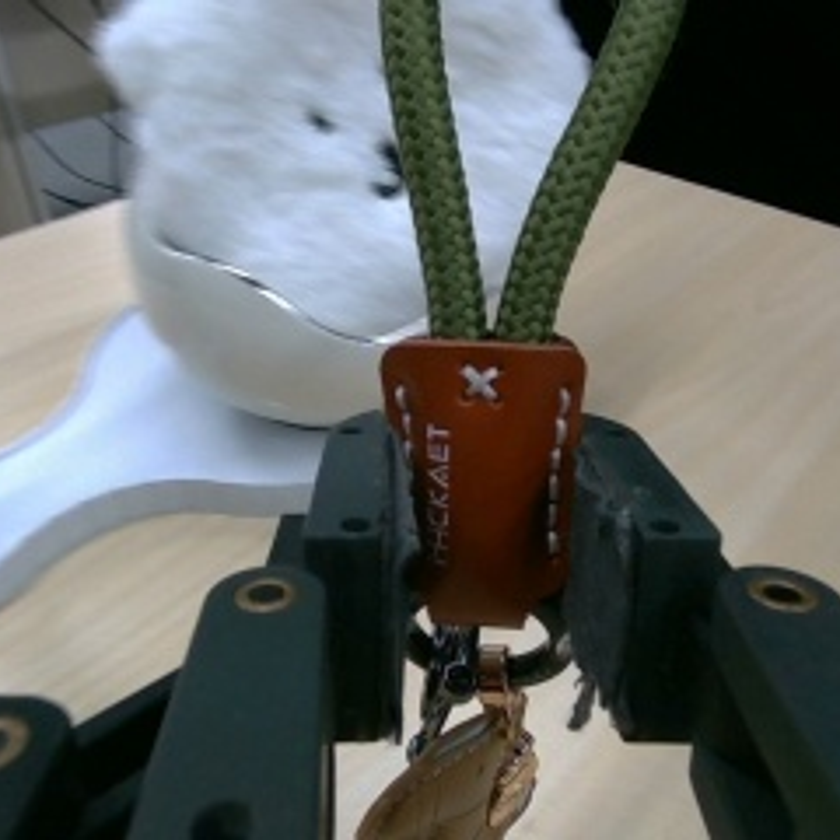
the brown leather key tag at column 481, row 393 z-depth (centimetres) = 9.3
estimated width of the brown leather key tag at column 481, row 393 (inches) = 0.8
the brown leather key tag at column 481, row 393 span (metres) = 0.035
